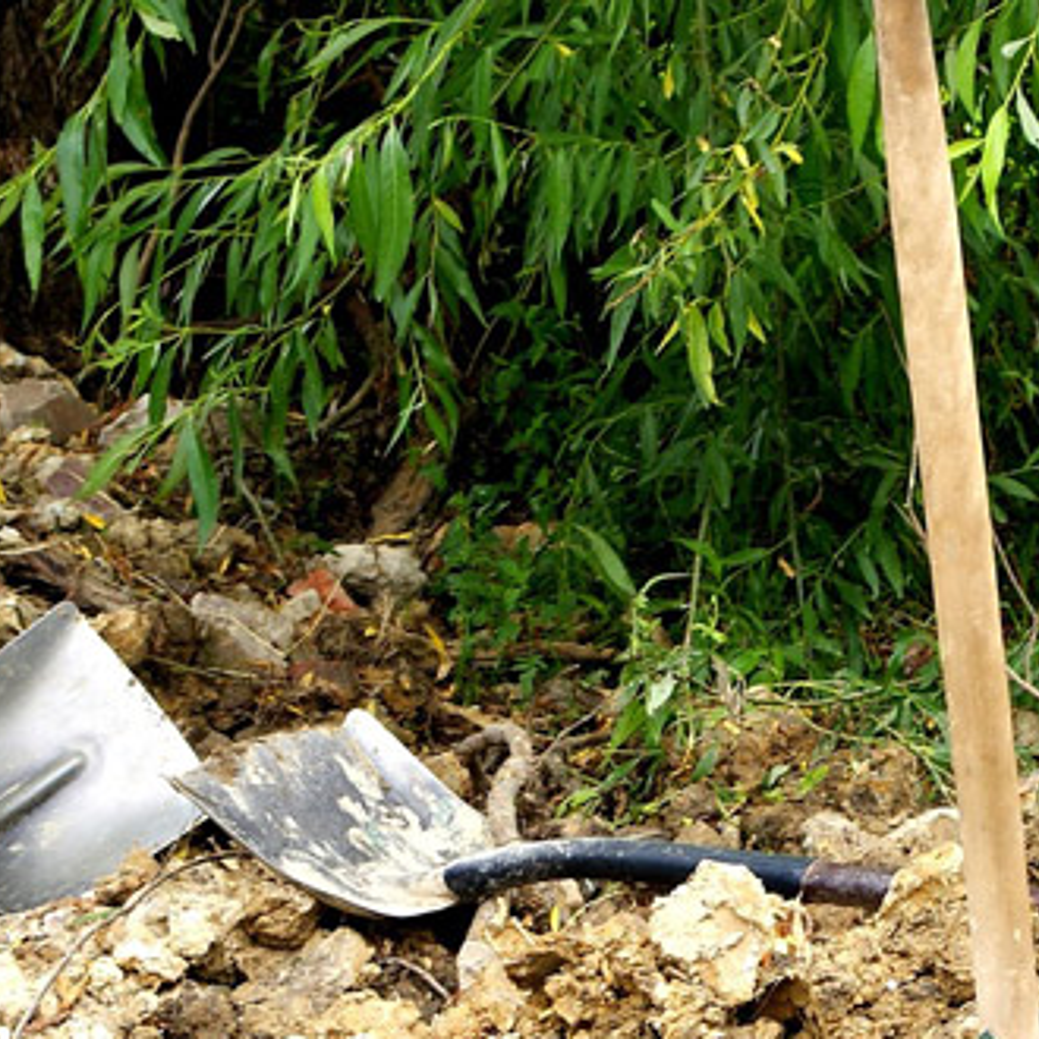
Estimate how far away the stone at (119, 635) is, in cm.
314.1
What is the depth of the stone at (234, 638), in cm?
335.7
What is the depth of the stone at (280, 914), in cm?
251.6
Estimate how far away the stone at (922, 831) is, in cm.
246.5
